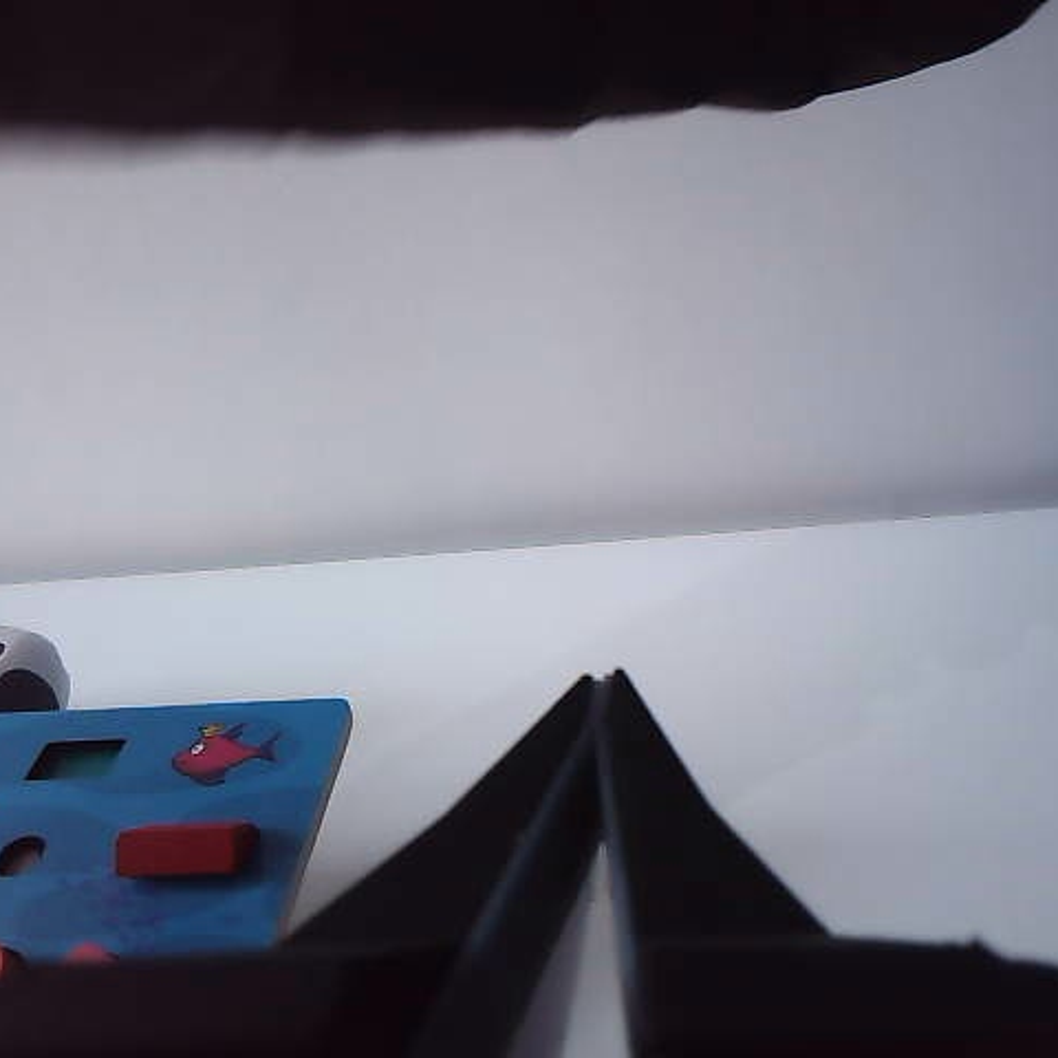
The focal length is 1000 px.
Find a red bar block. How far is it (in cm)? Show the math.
Location: (159, 849)
Endpoints: (115, 849), (252, 849)
Size in pixels = 252 - 115 = 137 px
True size ≈ 3.5 cm
Distance from the camera = focal length * true size / size in pixels = 1000 * 3.5 / 137 = 25.5 cm
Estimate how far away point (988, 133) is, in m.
0.522
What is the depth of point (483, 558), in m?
0.594
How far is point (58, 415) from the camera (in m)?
0.603
